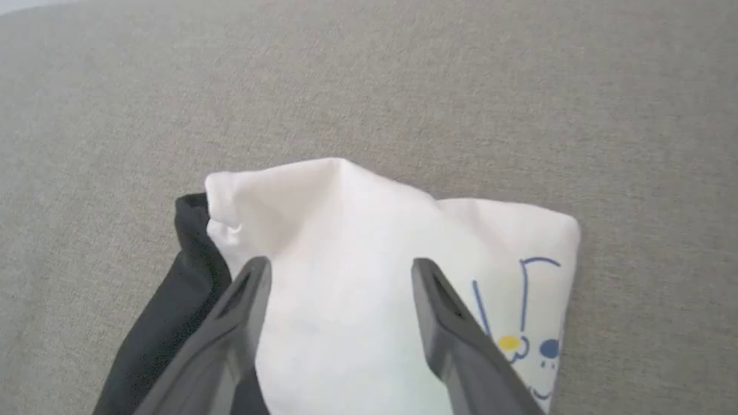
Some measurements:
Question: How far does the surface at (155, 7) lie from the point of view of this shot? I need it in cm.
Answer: 39.3 cm.

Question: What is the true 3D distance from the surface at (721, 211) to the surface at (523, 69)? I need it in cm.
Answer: 13.6 cm.

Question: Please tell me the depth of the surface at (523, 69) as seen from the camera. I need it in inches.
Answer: 10.1 in.

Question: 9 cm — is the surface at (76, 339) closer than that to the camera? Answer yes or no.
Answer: No.

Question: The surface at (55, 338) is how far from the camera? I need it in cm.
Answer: 21.3 cm.

